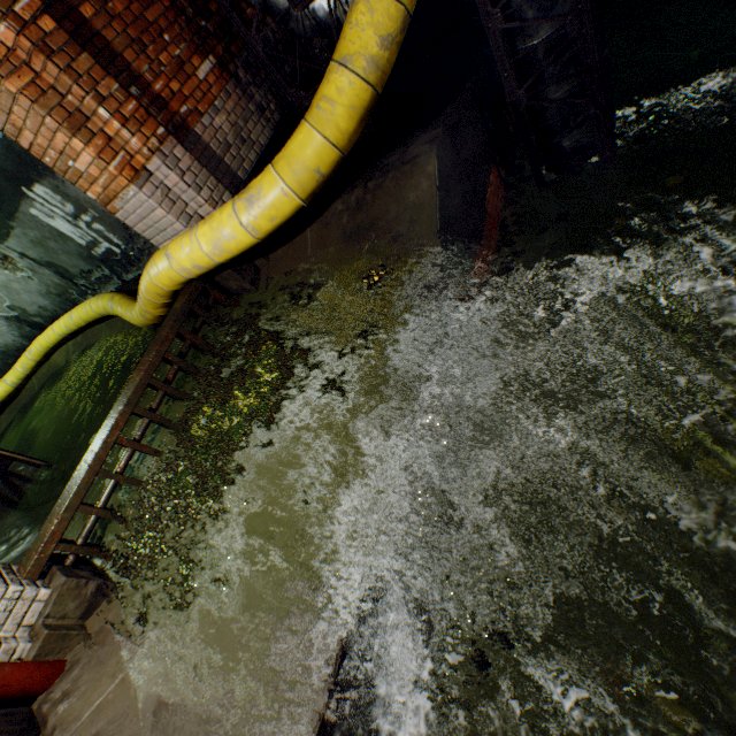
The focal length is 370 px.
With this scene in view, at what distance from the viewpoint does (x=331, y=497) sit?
264 cm

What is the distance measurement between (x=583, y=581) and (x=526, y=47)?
19.7ft

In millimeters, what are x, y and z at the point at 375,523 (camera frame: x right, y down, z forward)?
(49, 1030, 2434)

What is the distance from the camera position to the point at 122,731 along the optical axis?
6.42 ft

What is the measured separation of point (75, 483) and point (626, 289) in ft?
22.0

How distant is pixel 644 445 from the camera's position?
540 centimetres

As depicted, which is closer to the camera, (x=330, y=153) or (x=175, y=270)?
(x=330, y=153)

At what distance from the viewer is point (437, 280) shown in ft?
8.97

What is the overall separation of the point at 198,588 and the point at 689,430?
650 cm

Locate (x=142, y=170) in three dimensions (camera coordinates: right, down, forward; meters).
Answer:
(-2.11, -1.84, 3.43)

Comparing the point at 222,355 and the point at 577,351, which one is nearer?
the point at 222,355

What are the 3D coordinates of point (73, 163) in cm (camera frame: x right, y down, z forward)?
(-265, -183, 330)

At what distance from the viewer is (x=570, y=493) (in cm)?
531

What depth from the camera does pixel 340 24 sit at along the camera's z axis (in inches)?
134

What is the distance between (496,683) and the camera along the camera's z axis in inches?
129

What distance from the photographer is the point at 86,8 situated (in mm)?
3123

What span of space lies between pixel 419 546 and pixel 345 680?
3.94 feet

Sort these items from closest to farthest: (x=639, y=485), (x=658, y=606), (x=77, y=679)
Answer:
(x=77, y=679) → (x=658, y=606) → (x=639, y=485)

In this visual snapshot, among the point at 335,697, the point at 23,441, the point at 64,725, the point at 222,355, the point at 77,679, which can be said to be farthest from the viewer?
the point at 23,441

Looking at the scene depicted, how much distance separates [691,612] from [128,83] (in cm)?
830

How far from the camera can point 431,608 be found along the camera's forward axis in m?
2.53

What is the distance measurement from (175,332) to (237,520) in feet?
6.66
